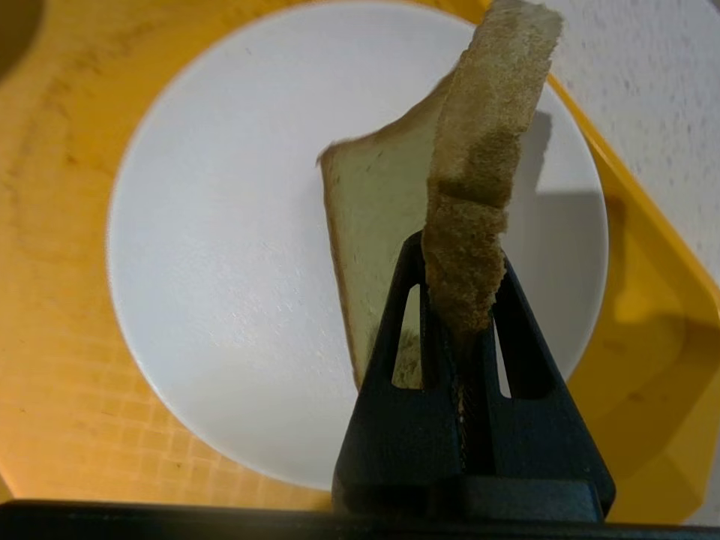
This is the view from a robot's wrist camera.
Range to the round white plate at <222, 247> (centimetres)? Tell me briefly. Maybe 20.3cm.
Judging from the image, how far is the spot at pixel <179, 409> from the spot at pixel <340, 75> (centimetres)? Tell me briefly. roughly 14.7cm
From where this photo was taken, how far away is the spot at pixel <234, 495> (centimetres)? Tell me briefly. Around 20.4cm.
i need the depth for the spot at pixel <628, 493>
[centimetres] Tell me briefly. About 16.8cm.
